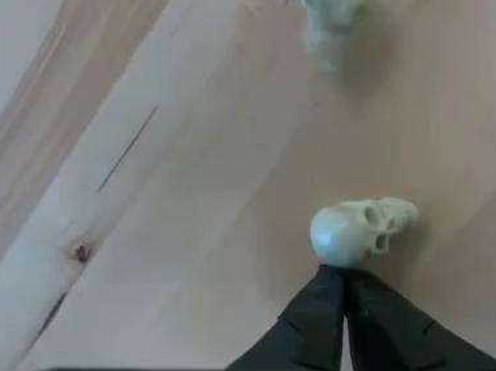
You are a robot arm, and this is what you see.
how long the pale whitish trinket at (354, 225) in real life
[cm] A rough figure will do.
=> 2 centimetres
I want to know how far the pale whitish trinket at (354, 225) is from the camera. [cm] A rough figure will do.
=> 9 centimetres
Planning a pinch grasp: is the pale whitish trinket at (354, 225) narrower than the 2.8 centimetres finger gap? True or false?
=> true
